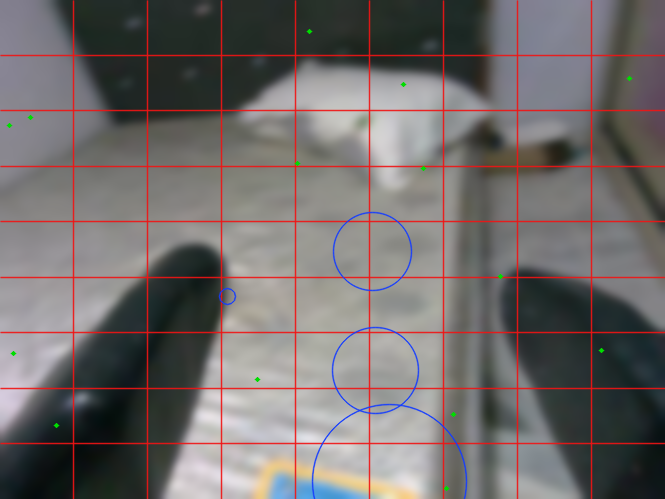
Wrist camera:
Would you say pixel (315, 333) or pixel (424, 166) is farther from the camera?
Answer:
Pixel (424, 166)
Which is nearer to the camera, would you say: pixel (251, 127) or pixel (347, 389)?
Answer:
Pixel (347, 389)
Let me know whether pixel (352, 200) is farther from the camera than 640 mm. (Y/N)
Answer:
Y
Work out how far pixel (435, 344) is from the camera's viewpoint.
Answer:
591 mm
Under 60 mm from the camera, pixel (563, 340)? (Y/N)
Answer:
N
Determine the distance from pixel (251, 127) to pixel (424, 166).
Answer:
550 mm
